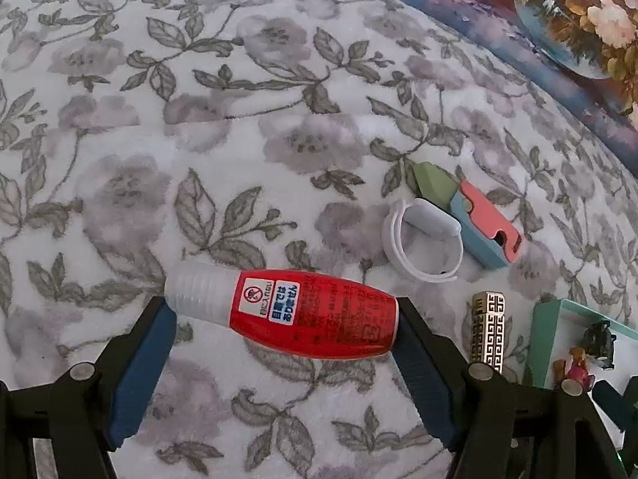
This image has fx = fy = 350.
the white cap @ [199, 291] z-depth (cm): 10.2
the red glue bottle @ [306, 314] width (cm): 2.4
distance from camera to the red glue bottle @ [306, 314] (cm): 9.8
